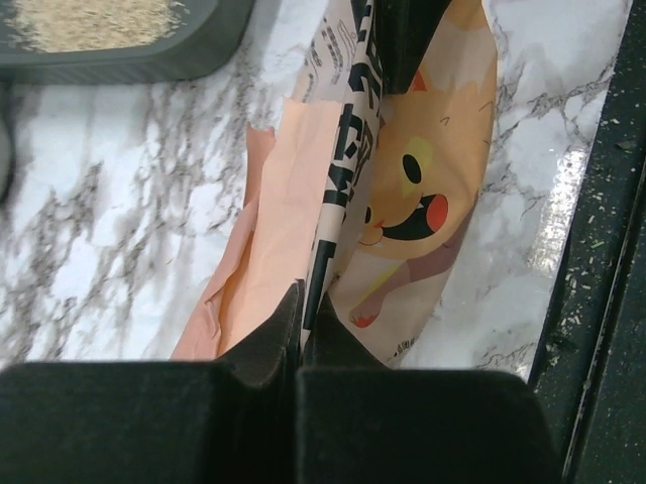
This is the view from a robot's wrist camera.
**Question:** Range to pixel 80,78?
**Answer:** 13.7 inches

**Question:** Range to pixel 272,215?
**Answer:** 7.1 inches

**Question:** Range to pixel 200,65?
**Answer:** 12.4 inches

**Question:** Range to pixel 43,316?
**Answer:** 13.4 inches

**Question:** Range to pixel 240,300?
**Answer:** 6.8 inches

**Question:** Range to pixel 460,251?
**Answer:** 10.4 inches

